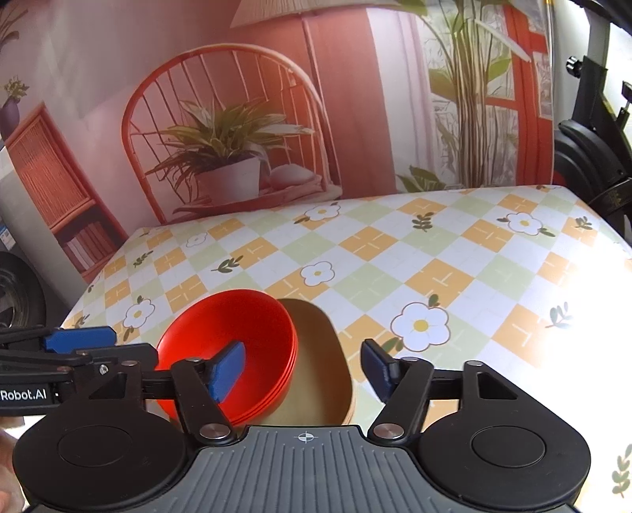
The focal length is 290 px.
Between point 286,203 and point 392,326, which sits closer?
point 392,326

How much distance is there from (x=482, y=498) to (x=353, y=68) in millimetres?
550

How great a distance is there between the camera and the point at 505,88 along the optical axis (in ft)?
1.25

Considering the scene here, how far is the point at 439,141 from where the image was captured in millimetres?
489

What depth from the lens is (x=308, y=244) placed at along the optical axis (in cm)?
39.6

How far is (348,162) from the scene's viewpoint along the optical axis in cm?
54.8

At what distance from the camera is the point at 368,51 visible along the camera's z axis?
385 millimetres

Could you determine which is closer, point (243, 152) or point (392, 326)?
point (392, 326)

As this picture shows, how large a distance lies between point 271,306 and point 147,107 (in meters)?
0.50

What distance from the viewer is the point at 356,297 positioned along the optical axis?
30.5 centimetres

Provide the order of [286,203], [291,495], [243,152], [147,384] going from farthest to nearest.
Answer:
[286,203]
[243,152]
[147,384]
[291,495]

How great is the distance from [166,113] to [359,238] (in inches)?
16.71

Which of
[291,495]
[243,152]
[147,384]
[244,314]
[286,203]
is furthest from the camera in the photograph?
[286,203]

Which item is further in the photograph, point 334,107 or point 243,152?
point 243,152

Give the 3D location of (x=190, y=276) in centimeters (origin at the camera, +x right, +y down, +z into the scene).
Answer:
(-16.4, 0.1, 41.2)

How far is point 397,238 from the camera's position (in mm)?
359

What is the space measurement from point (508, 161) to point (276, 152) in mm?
488

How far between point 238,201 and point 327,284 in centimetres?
36.0

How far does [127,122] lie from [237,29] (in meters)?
0.28

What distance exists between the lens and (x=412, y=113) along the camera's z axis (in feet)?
1.51

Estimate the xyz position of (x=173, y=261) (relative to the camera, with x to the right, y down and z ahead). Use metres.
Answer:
(-0.213, -0.024, 0.458)

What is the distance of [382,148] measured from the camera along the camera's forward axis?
0.52 meters

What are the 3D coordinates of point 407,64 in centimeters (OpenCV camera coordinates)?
(18.5, -37.2, 39.5)
